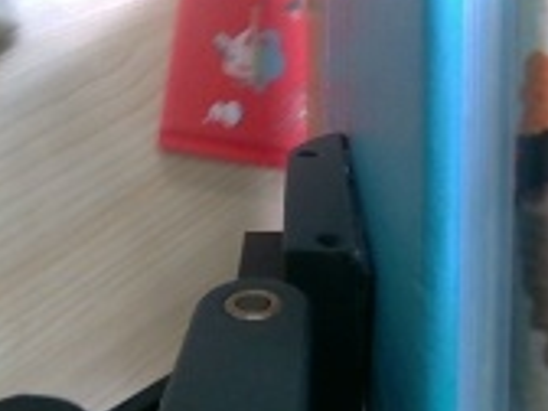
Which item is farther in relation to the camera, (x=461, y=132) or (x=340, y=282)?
(x=340, y=282)

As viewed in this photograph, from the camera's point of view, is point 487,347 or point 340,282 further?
point 340,282

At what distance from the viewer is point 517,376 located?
0.058 metres

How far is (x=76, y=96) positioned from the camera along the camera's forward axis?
295 millimetres

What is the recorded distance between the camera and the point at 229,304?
0.251ft

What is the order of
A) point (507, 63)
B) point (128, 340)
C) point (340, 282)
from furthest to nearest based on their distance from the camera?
point (128, 340)
point (340, 282)
point (507, 63)

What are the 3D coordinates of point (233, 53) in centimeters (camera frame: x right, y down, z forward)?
(-1.7, -6.6, 30.8)

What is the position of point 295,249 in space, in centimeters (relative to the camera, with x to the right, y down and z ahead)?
(0.3, 0.5, 8.2)

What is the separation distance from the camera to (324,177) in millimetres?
99

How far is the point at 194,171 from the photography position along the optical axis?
12.34 inches

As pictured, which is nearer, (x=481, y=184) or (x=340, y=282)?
(x=481, y=184)

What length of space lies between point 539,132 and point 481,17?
10 millimetres

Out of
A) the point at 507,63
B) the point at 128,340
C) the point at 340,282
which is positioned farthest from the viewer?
the point at 128,340

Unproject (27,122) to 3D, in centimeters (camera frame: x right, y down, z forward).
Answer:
(-9.7, -3.3, 28.8)

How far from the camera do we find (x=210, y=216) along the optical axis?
1.040 feet

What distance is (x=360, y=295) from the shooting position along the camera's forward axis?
0.082 m

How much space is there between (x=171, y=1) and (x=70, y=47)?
48mm

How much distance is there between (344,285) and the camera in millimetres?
82

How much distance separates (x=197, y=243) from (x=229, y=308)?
0.790 feet

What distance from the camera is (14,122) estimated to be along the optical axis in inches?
11.26

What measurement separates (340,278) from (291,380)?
20 mm

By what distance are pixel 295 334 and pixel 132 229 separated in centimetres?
24.1
